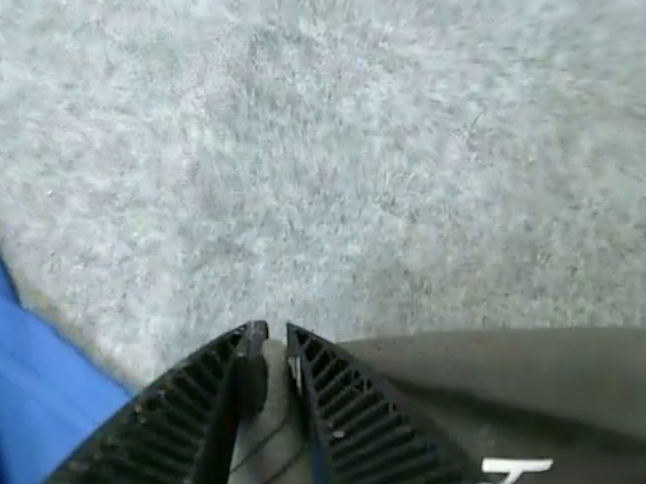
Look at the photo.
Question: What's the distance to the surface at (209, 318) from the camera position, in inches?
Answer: ~7.0 inches

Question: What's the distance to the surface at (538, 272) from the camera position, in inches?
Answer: ~7.1 inches

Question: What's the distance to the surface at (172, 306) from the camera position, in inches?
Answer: ~7.0 inches

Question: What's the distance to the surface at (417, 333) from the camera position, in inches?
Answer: ~6.9 inches

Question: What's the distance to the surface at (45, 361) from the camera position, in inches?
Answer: ~6.4 inches

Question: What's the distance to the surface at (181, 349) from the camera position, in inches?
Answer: ~6.9 inches

